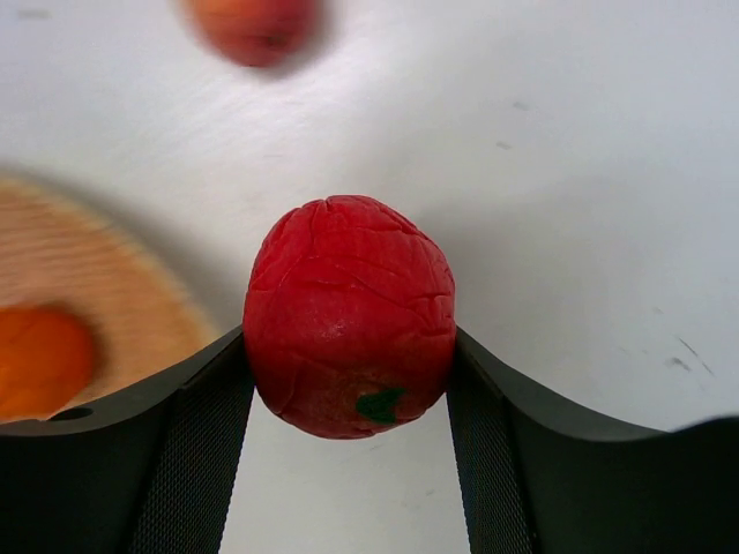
**Question:** With view-space z negative in front of the camera, would the peach-coloured fruit at 252,25 or the red apple have a z of greater magnitude? Answer the peach-coloured fruit at 252,25 or the red apple.
**Answer:** the peach-coloured fruit

**Question:** For someone standing behind the camera and looking the same way, is the bowl at 94,278 to their left or right?
**Answer:** left

